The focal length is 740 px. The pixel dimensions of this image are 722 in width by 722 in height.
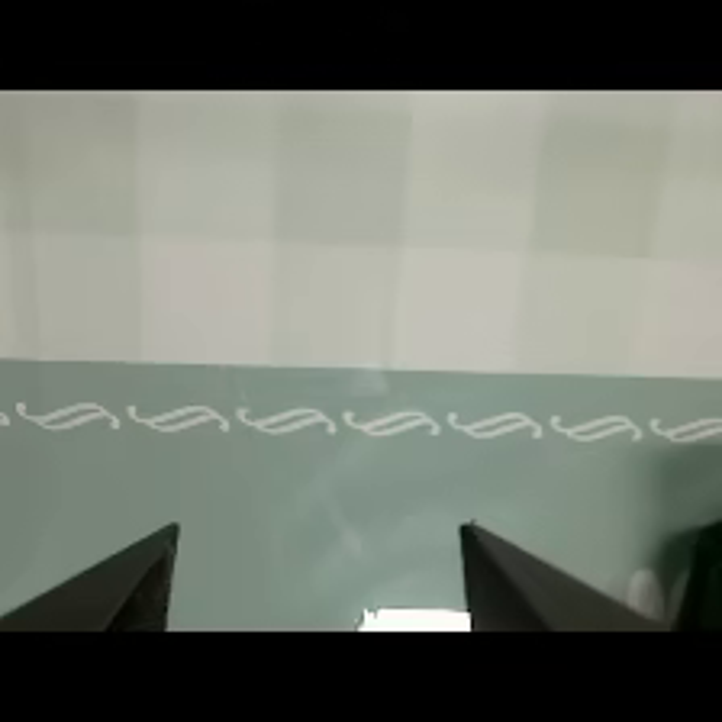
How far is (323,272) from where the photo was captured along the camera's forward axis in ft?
0.790

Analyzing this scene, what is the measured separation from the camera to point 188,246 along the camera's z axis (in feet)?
0.770

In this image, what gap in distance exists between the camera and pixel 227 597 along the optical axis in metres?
0.280

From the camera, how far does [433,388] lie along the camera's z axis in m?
0.258

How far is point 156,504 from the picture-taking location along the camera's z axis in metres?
0.264

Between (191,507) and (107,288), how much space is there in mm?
83

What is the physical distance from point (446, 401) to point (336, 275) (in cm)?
6.0

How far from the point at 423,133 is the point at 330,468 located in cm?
11.7

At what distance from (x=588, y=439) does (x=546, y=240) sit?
0.247ft

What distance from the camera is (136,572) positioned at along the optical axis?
0.162 metres

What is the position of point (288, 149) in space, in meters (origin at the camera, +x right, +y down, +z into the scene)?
(-0.008, -0.078, 0.228)

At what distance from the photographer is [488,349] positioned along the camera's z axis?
255 mm

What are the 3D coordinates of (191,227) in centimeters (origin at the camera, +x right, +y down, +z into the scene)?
(-3.8, -5.5, 23.3)

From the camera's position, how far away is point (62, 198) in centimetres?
22.6

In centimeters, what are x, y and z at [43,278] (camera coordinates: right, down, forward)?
(-8.5, -3.9, 23.4)

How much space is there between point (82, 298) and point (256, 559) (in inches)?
4.44

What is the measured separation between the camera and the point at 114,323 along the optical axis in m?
0.241

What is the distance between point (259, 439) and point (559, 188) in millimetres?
129
